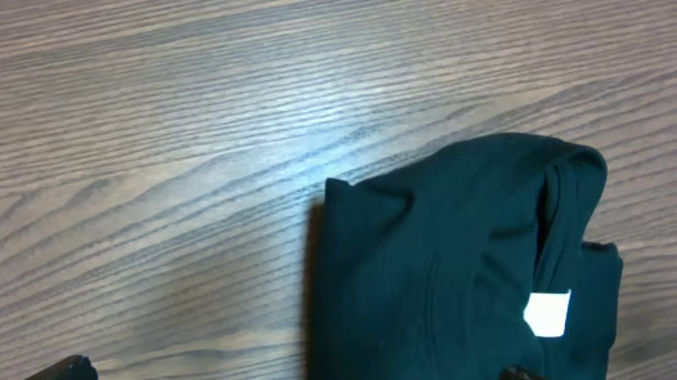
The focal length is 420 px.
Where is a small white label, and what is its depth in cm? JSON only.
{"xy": [547, 307], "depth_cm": 24.9}
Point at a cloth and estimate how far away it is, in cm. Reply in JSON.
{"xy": [453, 233], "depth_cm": 21.7}
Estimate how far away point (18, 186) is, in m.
0.27
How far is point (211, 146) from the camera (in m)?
0.28
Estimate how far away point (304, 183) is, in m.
0.29
